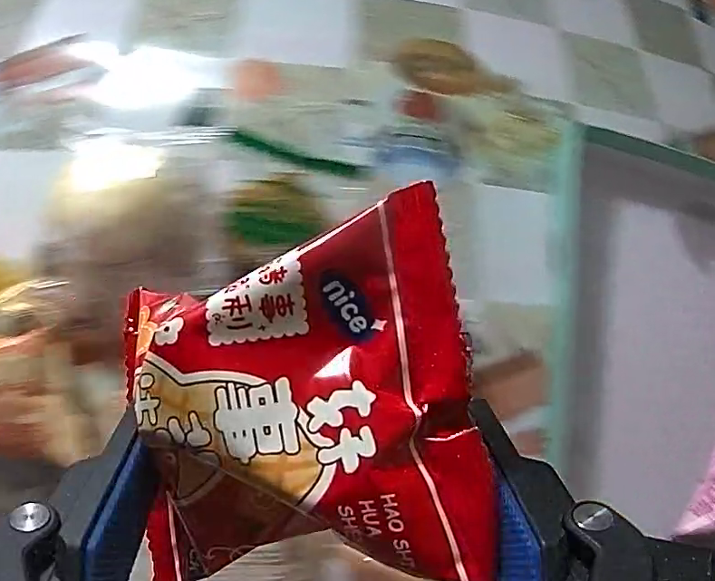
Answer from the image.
Depth comparison between the point at (198, 248) and the point at (59, 217): which is farther?

The point at (198, 248) is farther.

Depth comparison between the point at (62, 244) and the point at (363, 76): which is farther?

The point at (363, 76) is farther.

Depth comparison between the point at (520, 360) and the point at (378, 233): which is farther?

The point at (520, 360) is farther.

Need depth of the point at (192, 29) from the camera. I need it in m.

The depth is 0.288 m.

Checking: how far is the point at (62, 244) from the point at (363, 76) in m?

About 0.182 m, straight-line.

Determine the distance from the point at (198, 248) to the point at (59, 217). I need it in m.

About 0.067 m, straight-line.

